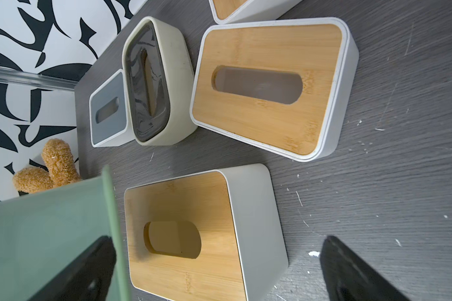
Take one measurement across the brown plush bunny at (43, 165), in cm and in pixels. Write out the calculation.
True size ~ 17.1 cm
Edges: (15, 174), (73, 157)
Size in the image = sqrt((73 - 15)**2 + (174 - 157)**2) = 60 px
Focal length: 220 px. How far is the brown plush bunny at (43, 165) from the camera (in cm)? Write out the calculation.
Distance from the camera = focal length * true size / size in the image = 220 * 17.1 / 60 = 62.7 cm
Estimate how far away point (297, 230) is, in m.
0.262
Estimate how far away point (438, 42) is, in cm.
18.9
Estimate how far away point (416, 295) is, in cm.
19.1
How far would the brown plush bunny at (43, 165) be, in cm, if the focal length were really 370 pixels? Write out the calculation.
Distance from the camera = focal length * true size / size in the image = 370 * 17.1 / 60 = 105.5 cm
